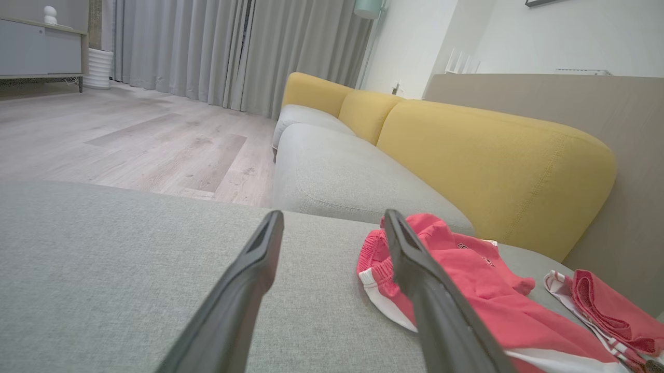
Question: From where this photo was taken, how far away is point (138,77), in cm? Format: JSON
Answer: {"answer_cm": 293.1}

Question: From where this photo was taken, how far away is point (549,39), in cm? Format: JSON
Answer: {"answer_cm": 123.4}

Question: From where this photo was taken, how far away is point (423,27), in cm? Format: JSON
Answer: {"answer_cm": 197.1}

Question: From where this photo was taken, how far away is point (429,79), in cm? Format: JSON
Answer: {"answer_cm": 176.9}

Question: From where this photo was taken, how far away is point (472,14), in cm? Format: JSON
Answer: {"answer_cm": 163.3}

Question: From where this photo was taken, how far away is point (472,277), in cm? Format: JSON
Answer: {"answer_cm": 29.7}

